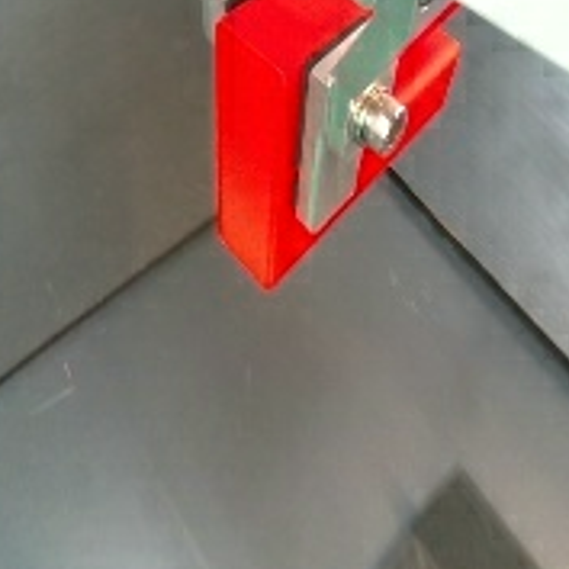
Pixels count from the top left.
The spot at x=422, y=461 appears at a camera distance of 32 cm.
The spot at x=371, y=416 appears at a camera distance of 33 cm.
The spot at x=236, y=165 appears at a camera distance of 14 cm.
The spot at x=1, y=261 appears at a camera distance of 29 cm.
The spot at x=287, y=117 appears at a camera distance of 12 cm.
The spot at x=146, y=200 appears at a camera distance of 34 cm.
